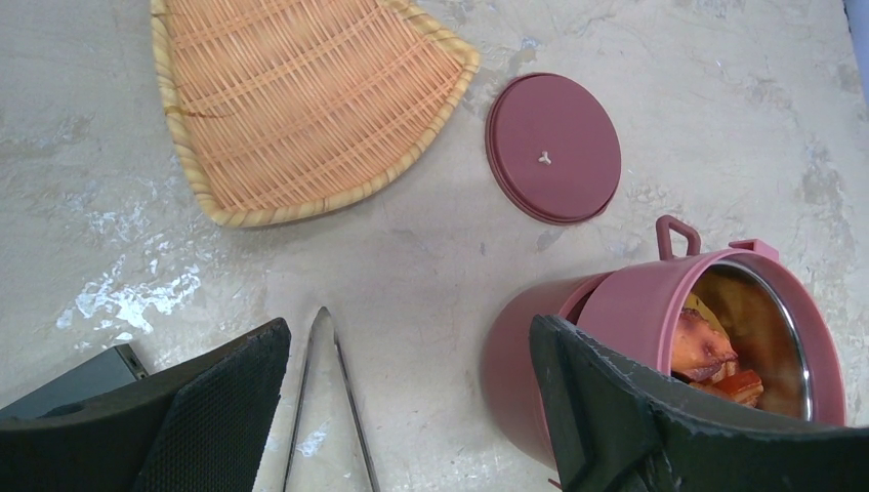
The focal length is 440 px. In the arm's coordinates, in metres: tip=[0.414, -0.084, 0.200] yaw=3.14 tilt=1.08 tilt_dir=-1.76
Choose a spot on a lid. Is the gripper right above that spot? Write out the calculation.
Lid: pixel (553, 153)
Where the gripper would land: (344, 331)
Gap right in the picture ≈ 0.177 m
Gap up in the picture ≈ 0.158 m
Picture right, in the arm's axes = (cos(yaw), sin(yaw)) = (cos(3.14), sin(3.14)) = (-1.000, 0.002)
Picture up, in the arm's axes = (-sin(yaw), cos(yaw)) = (-0.002, -1.000)
Move = gap right * picture right + gap up * picture up = 0.177 * (-1.000, 0.002) + 0.158 * (-0.002, -1.000) = (-0.177, -0.158) m
Target = tip + move = (0.414, -0.084) + (-0.177, -0.158) = (0.237, -0.242) m
Distance to move = sqrt((-0.177)^2 + (-0.158)^2) = 0.237 m
Lined up (within 0.02 m)? 0.237 >= 0.02, so no
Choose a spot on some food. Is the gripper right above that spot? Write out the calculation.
Food: pixel (704, 364)
Where the gripper would land: (344, 331)
Gap right in the picture ≈ 0.184 m
Gap up in the picture ≈ -0.020 m
Picture right, in the arm's axes = (cos(yaw), sin(yaw)) = (cos(3.14), sin(3.14)) = (-1.000, 0.002)
Picture up, in the arm's axes = (-sin(yaw), cos(yaw)) = (-0.002, -1.000)
Move = gap right * picture right + gap up * picture up = 0.184 * (-1.000, 0.002) + (-0.020) * (-0.002, -1.000) = (-0.184, 0.020) m
Target = tip + move = (0.414, -0.084) + (-0.184, 0.020) = (0.230, -0.064) m
Distance to move = sqrt((-0.184)^2 + 0.020^2) = 0.185 m
Lined up (within 0.02 m)? 0.185 >= 0.02, so no
